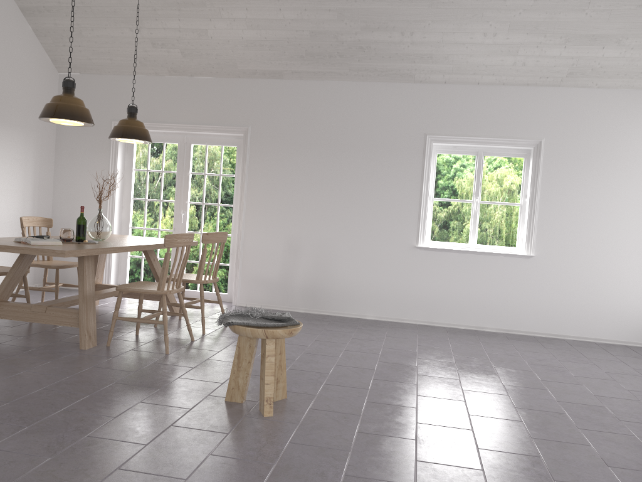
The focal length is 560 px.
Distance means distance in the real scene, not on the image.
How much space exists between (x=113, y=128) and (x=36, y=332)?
2.01 meters

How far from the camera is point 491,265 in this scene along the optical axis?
6.01m

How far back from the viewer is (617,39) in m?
5.28

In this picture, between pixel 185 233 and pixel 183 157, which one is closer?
pixel 185 233

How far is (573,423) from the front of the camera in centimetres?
327

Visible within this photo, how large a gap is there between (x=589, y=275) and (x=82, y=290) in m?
4.90

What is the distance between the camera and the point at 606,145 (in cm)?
577

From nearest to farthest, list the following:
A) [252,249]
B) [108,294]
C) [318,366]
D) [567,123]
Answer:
[318,366]
[108,294]
[567,123]
[252,249]

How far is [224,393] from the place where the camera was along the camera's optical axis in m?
3.34

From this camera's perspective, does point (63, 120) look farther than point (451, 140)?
No

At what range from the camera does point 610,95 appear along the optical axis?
5753 millimetres

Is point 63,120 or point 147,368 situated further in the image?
point 63,120

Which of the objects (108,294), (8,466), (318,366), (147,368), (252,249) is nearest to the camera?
(8,466)

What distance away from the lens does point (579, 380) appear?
425 centimetres

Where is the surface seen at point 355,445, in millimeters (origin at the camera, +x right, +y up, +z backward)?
(166, -996, -2705)

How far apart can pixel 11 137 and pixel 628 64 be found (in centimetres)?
651

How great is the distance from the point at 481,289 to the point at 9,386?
4.54m

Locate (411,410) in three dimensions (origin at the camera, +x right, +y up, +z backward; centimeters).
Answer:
(54, -100, -329)

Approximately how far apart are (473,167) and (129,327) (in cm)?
397

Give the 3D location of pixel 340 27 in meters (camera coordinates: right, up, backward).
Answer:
(0.20, 2.17, -5.66)

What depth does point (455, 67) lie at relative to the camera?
583cm

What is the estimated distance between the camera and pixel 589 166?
581 cm

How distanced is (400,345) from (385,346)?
0.15 m
